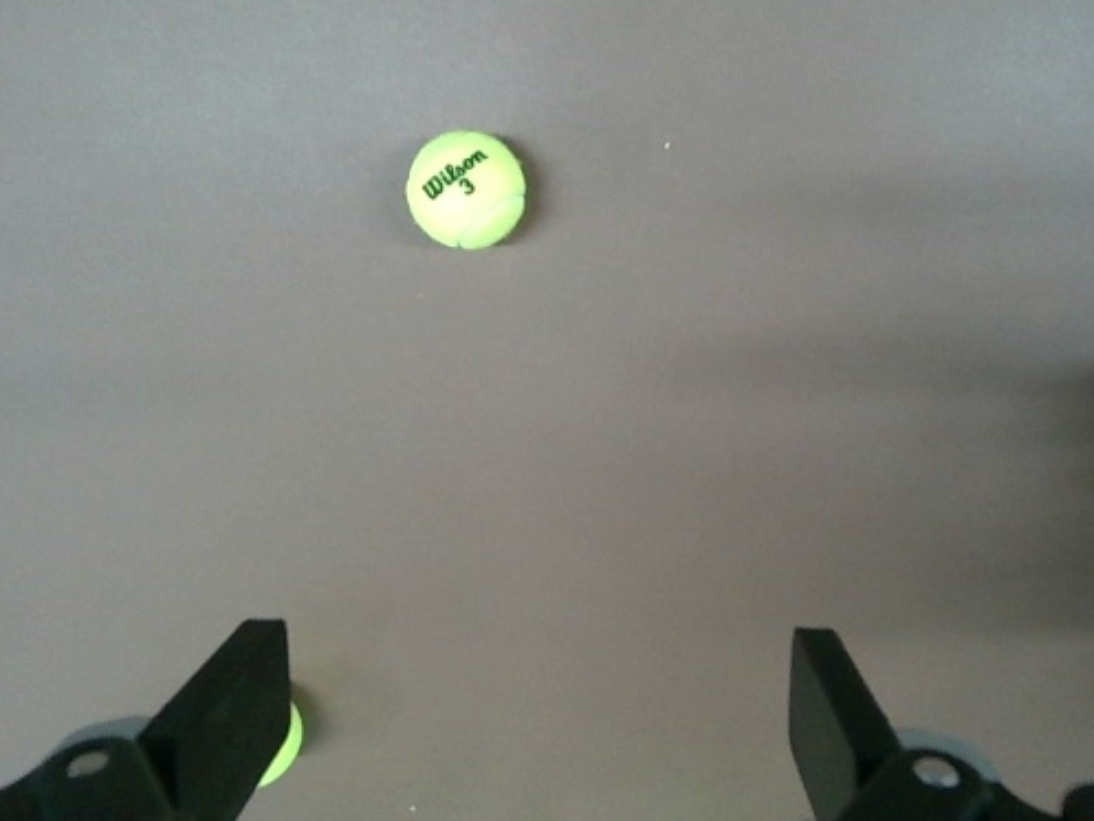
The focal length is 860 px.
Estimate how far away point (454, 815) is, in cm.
65.1
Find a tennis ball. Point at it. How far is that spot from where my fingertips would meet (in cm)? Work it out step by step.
Where the fingertips would meet: at (541, 675), depth ~ 16.4 cm
Tennis ball: at (467, 177), depth ~ 47.9 cm
Forward = object depth - fingertip depth = 47.9 - 16.4 = 31.5 cm
Right of the fingertips ~ -6.1 cm
Down from the fingertips ~ -16.1 cm
Total distance = sqrt(forward**2 + right**2 + down**2) = sqrt(31.5**2 + (-6.1)**2 + (-16.1)**2) = 35.9 cm
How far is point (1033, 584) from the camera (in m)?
0.59
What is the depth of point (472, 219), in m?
0.49
